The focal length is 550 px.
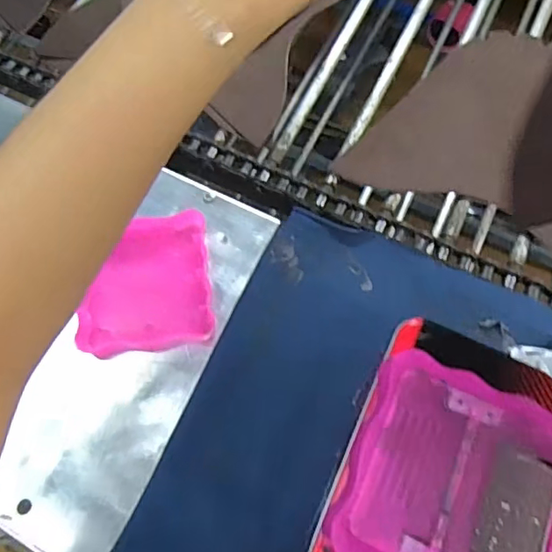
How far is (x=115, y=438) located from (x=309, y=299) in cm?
18.1

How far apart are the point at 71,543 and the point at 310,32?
0.485m

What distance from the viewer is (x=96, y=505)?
41.4cm

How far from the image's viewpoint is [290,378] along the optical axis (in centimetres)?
42.1

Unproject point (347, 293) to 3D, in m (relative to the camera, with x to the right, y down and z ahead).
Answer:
(0.056, 0.013, 0.441)

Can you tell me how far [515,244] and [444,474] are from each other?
0.264m

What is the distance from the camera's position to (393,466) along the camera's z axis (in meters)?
0.286

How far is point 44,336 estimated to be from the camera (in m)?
0.246

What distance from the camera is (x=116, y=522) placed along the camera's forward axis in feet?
1.348

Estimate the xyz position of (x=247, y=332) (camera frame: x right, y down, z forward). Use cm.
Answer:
(-2.3, 4.2, 43.3)

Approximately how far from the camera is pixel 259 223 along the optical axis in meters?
0.469

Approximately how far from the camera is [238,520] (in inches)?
15.47

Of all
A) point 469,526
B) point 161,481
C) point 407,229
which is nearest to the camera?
point 469,526

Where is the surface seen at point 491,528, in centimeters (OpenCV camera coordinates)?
(10.0, 11.7, 27.9)

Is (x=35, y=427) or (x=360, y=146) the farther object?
(x=360, y=146)

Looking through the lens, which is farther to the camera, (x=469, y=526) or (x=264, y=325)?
(x=264, y=325)

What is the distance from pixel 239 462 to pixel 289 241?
169 millimetres

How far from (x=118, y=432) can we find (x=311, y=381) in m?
0.152

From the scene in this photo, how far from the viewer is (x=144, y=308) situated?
1.471 feet

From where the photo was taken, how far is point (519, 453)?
28.9cm

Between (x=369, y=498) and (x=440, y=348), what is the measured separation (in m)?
0.103

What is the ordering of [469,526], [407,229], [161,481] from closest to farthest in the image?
[469,526]
[161,481]
[407,229]

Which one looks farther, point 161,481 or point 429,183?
point 429,183
